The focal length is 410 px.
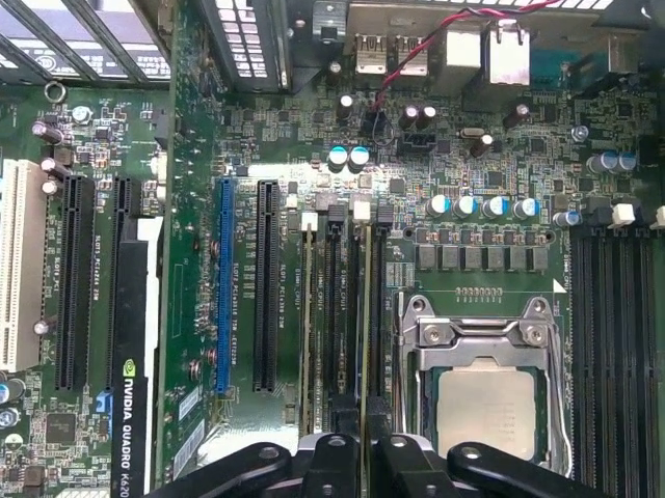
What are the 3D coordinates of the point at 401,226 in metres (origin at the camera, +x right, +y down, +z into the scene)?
(0.032, -0.013, 0.186)

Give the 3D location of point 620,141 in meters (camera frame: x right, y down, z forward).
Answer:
(0.139, -0.054, 0.195)

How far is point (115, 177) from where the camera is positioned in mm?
171

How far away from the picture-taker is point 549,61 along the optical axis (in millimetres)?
184

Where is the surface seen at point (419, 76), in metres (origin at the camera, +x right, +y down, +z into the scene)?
(0.038, -0.077, 0.176)

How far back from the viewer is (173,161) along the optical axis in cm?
11.1

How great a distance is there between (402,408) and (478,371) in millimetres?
37

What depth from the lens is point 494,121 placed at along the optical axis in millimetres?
192

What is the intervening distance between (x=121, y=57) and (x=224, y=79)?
0.134ft

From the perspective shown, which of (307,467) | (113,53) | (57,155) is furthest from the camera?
(57,155)

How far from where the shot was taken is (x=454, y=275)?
186 mm

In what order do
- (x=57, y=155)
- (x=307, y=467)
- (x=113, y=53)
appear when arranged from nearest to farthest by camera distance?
1. (x=307, y=467)
2. (x=113, y=53)
3. (x=57, y=155)

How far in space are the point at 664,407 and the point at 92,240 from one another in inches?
10.55

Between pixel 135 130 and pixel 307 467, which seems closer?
pixel 307 467

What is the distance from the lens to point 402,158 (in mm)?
188

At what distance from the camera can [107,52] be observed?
0.157 metres

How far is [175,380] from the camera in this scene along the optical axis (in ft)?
0.385

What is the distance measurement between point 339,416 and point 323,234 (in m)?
0.078

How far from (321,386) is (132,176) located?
12.4 cm

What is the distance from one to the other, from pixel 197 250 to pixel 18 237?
8.5 cm

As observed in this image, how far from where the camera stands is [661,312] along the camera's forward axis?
0.622 feet

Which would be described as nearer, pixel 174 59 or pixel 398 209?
pixel 174 59

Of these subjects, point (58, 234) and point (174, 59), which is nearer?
point (174, 59)
